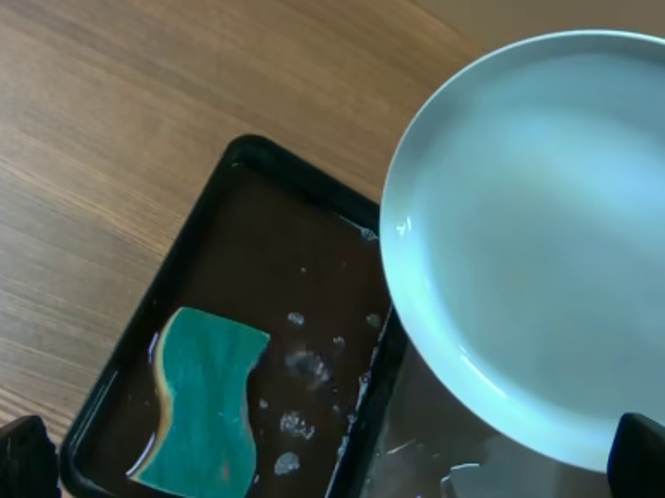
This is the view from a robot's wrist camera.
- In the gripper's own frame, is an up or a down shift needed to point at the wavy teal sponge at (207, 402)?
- down
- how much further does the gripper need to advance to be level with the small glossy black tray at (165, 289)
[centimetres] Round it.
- 27 cm
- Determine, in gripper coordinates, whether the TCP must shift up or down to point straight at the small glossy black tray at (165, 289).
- down
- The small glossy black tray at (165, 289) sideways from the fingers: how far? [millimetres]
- left by 119 mm
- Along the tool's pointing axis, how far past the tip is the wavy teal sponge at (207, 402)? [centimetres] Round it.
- 21 cm
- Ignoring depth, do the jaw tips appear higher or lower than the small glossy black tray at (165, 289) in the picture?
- lower
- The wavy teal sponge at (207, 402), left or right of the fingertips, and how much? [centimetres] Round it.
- left by 8 cm
